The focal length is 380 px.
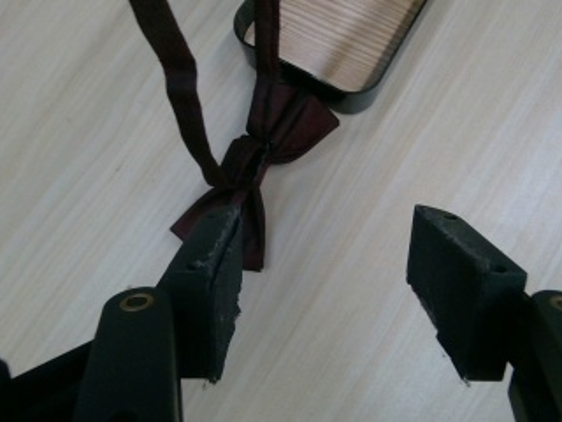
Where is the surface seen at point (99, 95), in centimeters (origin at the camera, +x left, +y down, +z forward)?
(12.6, -8.0, 26.7)

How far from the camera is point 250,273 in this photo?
0.234m

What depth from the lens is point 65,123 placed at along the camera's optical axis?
0.873 ft

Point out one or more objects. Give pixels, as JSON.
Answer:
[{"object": "dark bow tie", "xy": [259, 167]}]

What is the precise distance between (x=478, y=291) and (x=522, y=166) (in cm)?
19.9

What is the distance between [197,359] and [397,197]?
185mm

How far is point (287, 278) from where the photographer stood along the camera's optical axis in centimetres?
23.2

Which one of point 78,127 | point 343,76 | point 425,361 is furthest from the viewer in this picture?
point 78,127

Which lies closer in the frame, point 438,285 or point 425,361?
point 438,285

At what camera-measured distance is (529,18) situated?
24.6cm

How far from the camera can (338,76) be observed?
0.242 metres

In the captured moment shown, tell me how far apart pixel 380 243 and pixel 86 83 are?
0.748 ft

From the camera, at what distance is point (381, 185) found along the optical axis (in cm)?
23.6

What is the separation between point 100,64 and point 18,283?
15.8cm

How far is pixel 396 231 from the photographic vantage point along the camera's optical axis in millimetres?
230

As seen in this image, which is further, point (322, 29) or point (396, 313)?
point (322, 29)

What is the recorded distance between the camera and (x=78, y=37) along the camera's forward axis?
0.913 ft

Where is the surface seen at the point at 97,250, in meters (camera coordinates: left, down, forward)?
(0.117, 0.025, 0.247)
